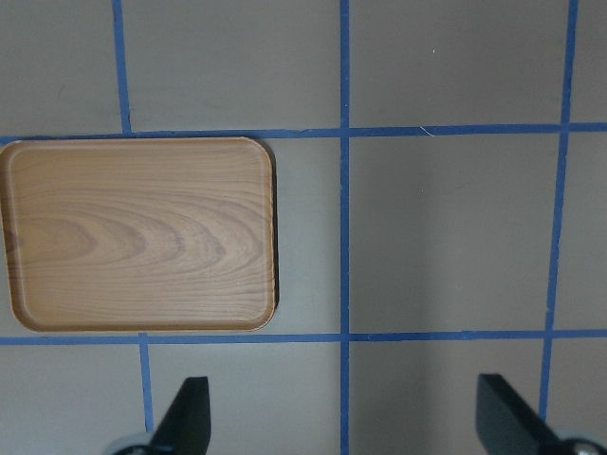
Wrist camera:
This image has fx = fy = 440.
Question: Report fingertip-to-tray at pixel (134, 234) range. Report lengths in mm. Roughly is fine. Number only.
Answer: 410

